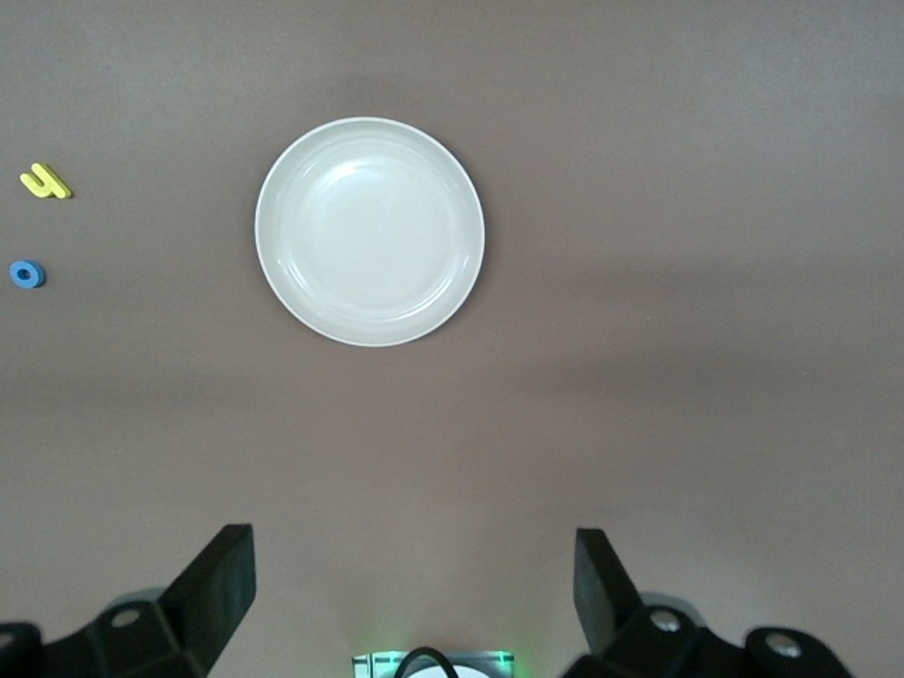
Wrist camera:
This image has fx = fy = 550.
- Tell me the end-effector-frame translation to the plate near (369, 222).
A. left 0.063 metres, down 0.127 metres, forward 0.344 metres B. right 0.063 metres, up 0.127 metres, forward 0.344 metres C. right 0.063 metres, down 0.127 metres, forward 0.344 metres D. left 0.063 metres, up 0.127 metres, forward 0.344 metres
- D. left 0.063 metres, up 0.127 metres, forward 0.344 metres
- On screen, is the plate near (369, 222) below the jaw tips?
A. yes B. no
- B. no
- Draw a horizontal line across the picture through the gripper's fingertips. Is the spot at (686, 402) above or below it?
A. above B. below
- A. above
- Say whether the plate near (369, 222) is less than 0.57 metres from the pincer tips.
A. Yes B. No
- A. Yes
